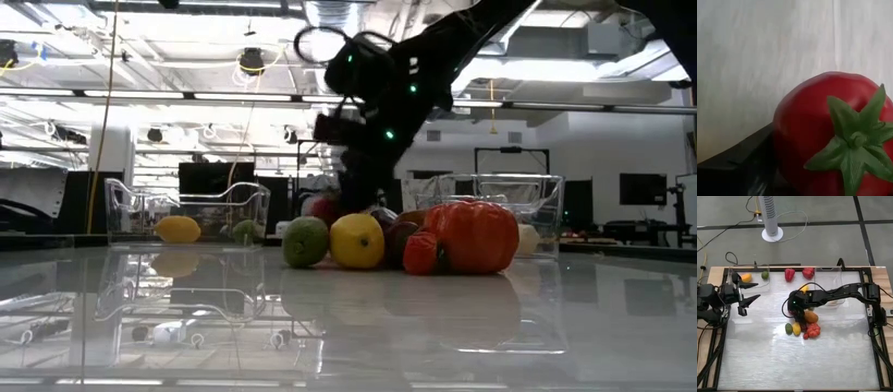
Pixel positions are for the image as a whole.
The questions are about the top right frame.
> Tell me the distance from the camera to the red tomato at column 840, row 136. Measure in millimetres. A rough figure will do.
71 mm.
